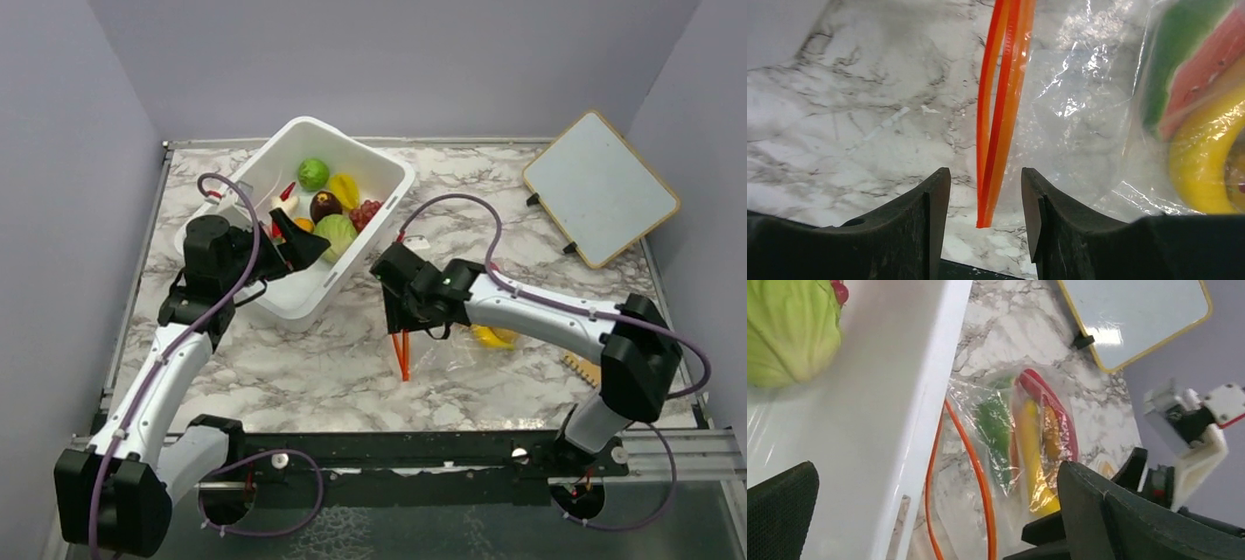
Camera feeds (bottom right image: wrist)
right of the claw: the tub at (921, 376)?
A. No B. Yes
A.
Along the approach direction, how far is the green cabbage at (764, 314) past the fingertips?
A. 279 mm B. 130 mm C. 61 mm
B.
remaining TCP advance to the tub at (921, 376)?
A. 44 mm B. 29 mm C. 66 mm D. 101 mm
D.
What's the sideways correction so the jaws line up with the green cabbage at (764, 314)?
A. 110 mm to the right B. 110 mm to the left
B.
